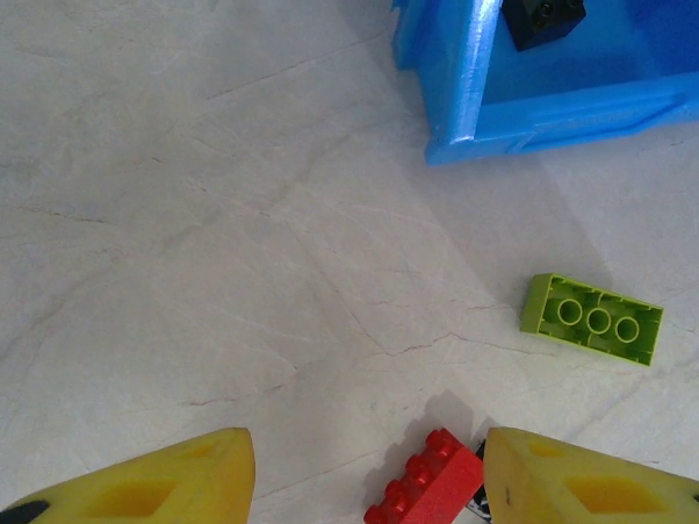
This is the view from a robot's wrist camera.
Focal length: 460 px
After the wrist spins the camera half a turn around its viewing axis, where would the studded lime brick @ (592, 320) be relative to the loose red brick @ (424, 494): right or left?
left
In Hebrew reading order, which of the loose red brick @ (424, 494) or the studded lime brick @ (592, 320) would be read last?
the loose red brick
